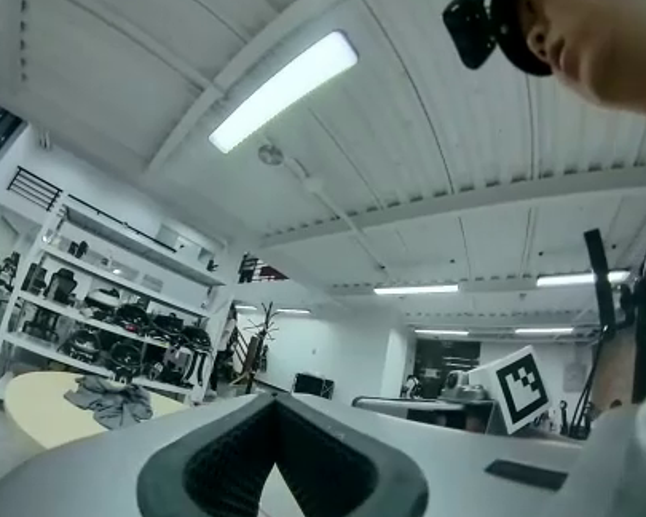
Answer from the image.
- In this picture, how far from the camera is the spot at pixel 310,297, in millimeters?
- Roughly 5404 millimeters.
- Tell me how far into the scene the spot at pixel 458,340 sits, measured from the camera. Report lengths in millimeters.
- Roughly 5718 millimeters.
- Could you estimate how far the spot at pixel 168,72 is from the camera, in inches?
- Roughly 53 inches.
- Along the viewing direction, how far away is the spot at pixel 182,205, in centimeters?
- Roughly 267 centimeters.
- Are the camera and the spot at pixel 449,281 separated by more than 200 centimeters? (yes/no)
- Yes.
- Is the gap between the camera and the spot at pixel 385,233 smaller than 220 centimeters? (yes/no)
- No.
